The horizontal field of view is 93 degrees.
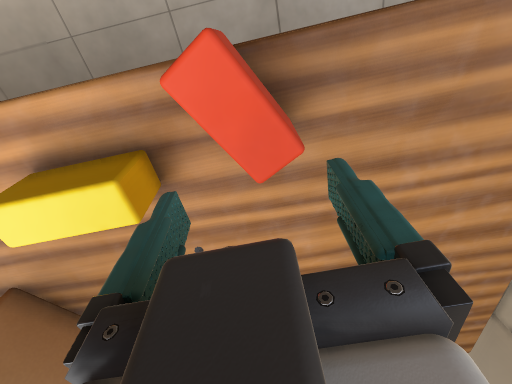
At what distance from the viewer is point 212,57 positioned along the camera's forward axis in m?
0.184

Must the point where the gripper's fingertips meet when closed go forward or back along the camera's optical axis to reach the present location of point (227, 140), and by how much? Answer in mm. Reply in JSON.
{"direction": "forward", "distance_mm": 61}

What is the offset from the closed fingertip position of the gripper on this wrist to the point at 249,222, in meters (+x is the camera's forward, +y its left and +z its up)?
(0.242, 0.009, -0.049)

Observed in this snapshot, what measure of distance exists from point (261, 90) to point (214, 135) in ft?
0.184

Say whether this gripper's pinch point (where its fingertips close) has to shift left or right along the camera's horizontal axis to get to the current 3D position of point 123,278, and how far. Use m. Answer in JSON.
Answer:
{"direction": "left", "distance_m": 0.052}

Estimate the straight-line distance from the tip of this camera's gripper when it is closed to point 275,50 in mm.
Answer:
195

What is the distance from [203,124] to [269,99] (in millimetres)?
64

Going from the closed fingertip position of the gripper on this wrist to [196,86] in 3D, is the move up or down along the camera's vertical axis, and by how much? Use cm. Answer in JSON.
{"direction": "up", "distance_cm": 8.6}

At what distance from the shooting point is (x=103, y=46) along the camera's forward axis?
86.7cm

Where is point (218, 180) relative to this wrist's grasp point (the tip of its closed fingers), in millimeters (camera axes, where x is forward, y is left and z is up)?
(197, 54, 18)

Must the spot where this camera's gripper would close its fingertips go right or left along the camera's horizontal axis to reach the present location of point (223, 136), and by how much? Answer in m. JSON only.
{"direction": "left", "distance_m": 0.028}

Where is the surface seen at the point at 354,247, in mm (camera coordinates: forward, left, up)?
(117, -47, -27)

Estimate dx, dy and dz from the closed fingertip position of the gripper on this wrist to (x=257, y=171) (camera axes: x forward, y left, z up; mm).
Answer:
(79, -3, 21)

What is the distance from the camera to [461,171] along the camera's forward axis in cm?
36.3

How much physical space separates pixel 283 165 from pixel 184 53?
12.4 centimetres

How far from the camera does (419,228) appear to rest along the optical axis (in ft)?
1.384

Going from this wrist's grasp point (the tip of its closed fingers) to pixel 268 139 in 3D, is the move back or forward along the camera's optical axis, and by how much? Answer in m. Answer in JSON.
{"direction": "forward", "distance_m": 0.062}

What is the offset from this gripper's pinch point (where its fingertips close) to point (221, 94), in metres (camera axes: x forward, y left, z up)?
(0.040, 0.027, 0.081)

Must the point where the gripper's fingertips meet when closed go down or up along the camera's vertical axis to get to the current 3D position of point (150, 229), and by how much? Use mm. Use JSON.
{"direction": "down", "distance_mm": 18}

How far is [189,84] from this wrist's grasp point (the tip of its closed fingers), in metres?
0.107
